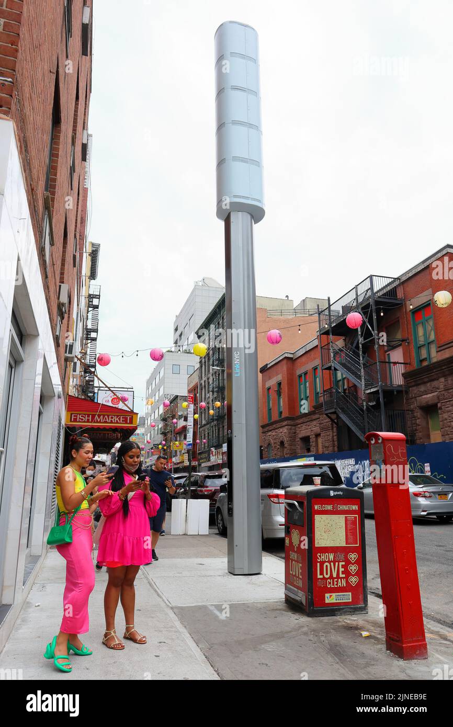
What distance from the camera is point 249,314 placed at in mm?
8938

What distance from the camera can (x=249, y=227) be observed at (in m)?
9.30

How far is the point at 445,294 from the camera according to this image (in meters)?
16.2

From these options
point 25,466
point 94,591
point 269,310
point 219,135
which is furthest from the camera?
point 269,310

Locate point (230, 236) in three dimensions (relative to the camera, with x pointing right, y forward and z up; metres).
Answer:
(0.08, 9.16, 2.20)

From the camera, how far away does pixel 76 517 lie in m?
4.20

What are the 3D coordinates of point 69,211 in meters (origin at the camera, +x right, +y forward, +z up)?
(-3.51, 11.83, 3.41)

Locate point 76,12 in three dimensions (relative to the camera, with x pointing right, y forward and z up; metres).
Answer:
(-2.83, 9.96, 6.62)

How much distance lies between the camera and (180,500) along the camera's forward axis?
46.8 ft

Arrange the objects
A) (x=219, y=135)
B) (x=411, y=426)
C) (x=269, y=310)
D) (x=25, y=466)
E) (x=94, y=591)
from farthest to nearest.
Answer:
(x=269, y=310), (x=411, y=426), (x=219, y=135), (x=94, y=591), (x=25, y=466)

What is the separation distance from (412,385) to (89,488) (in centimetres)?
2173

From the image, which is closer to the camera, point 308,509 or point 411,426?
point 308,509

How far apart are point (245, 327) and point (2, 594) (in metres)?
5.32

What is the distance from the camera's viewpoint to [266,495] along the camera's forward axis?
1058 centimetres

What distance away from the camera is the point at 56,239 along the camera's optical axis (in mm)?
8641

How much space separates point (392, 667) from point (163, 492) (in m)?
6.45

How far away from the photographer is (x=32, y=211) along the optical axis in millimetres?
5012

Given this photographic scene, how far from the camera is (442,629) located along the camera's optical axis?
5.36m

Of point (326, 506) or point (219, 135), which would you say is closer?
point (326, 506)

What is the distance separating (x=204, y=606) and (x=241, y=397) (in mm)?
3335

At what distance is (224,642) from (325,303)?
49345 millimetres

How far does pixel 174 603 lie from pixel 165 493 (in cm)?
444

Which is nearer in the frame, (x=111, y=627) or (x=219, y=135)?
(x=111, y=627)
